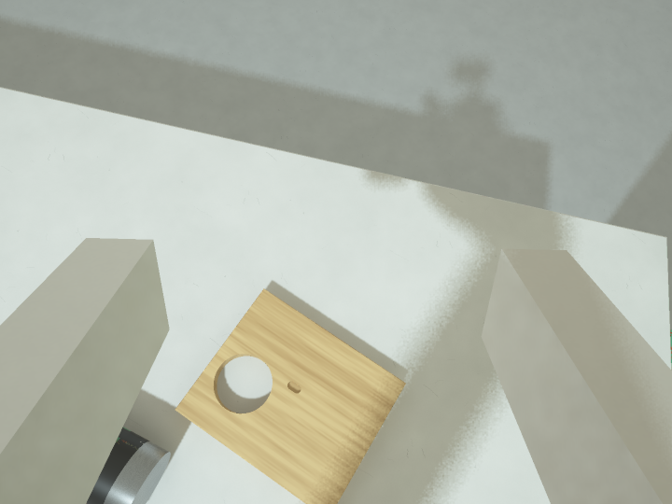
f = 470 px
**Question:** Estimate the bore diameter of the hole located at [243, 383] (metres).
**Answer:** 0.041 m.

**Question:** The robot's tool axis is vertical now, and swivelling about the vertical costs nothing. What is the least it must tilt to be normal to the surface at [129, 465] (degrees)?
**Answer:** 28°.

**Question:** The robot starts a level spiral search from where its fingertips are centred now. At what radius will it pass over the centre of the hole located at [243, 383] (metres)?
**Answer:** 0.043 m.

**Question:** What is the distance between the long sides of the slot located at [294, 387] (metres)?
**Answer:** 0.006 m.

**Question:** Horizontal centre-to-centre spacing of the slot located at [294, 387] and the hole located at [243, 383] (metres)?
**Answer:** 0.036 m.

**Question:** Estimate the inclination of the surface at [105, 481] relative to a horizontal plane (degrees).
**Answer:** 3°.

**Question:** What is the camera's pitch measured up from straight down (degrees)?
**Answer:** 19°.

